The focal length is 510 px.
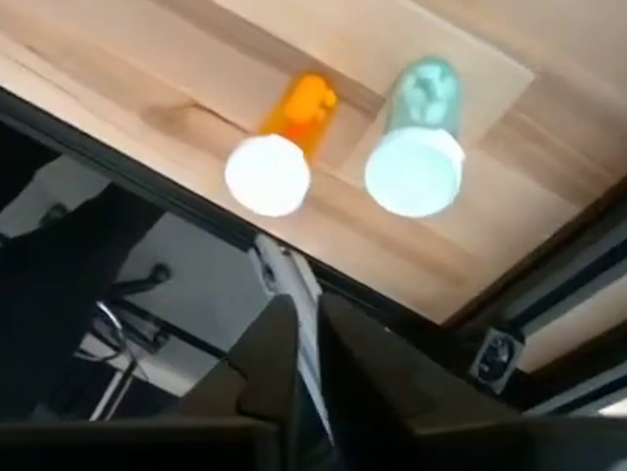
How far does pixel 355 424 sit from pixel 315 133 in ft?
0.420

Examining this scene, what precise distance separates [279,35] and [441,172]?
9.0 centimetres

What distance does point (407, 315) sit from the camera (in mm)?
277

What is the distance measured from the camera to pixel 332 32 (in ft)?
0.613

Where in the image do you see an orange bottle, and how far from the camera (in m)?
(286, 136), 0.169 m

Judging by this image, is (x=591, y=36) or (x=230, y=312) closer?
(x=591, y=36)

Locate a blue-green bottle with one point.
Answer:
[419, 130]

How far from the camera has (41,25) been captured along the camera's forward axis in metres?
0.212

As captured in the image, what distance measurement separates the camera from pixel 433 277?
0.255 m

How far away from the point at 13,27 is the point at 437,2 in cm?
18.4

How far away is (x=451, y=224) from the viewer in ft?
0.761

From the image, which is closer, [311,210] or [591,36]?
[591,36]

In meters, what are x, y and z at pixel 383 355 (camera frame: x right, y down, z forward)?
(0.010, 0.018, 0.076)

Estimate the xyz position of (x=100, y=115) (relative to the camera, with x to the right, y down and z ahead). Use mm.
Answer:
(-104, -59, 238)

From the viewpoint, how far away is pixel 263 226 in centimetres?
26.0

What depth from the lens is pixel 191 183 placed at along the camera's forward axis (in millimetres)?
253

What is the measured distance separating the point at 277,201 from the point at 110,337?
1.914 meters

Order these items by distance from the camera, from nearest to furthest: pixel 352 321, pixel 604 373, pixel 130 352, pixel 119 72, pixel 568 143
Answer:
1. pixel 352 321
2. pixel 568 143
3. pixel 119 72
4. pixel 604 373
5. pixel 130 352

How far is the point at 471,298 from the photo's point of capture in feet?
0.845
